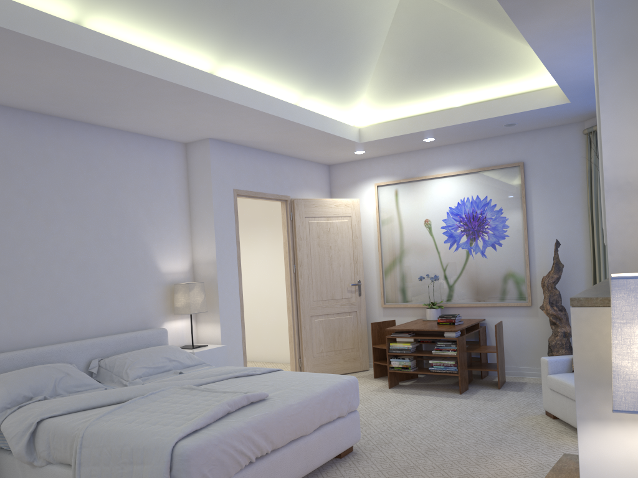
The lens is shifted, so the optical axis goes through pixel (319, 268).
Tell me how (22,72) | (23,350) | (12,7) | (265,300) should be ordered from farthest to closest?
1. (265,300)
2. (23,350)
3. (22,72)
4. (12,7)

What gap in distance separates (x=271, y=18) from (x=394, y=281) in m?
3.41

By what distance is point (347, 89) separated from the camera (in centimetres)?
515

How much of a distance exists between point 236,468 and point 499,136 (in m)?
4.46

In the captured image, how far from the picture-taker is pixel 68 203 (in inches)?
165

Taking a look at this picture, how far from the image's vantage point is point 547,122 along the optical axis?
5.24 meters

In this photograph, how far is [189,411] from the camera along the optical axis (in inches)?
114

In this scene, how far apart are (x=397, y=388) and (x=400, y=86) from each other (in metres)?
2.93

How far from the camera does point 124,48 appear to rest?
323 cm

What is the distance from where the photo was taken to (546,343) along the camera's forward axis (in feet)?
18.2

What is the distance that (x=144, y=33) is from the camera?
11.2ft

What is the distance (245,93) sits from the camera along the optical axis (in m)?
4.15

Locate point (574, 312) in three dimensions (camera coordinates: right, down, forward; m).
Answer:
(0.75, 0.13, 1.61)

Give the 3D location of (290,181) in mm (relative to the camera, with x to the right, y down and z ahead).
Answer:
(-315, -970, 6131)

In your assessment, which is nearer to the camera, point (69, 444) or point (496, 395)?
point (69, 444)

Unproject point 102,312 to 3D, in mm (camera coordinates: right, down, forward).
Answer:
(-1722, 351, 4388)

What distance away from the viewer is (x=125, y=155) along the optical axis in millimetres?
4644

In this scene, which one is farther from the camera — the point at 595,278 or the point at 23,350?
the point at 595,278

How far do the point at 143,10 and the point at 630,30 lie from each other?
271cm

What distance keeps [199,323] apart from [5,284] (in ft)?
5.98

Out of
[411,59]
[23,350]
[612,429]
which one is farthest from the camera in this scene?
[411,59]

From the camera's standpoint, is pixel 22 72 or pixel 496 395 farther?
pixel 496 395

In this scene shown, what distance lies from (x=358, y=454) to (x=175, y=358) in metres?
1.63
